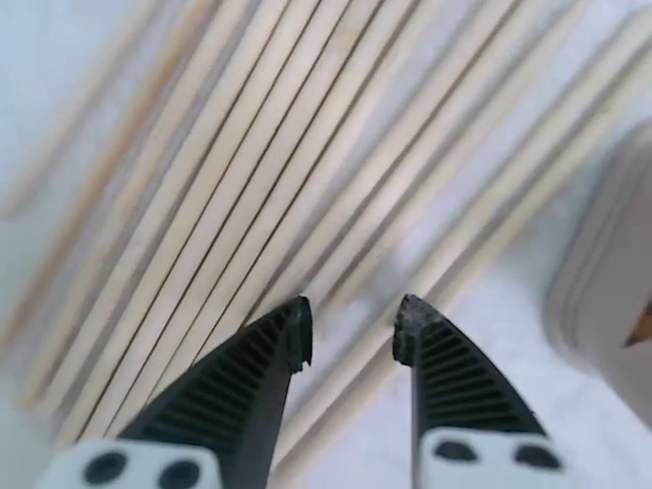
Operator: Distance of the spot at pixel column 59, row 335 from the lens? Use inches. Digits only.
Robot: 5.5
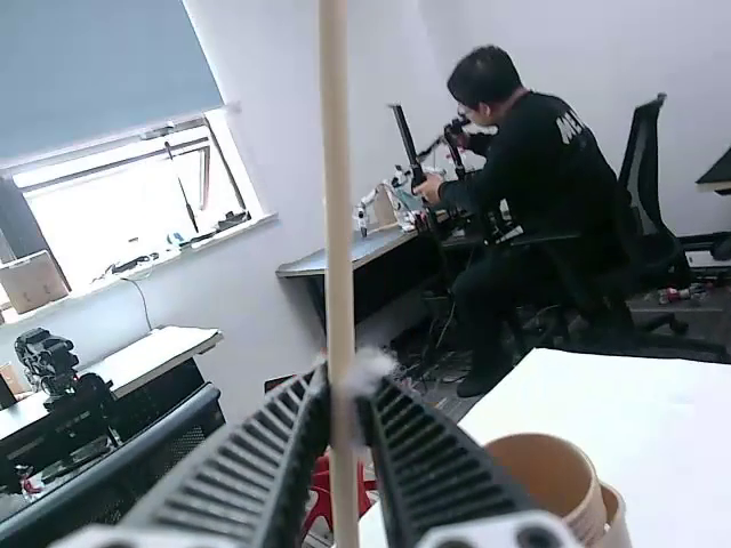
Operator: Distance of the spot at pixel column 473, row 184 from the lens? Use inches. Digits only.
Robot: 71.7
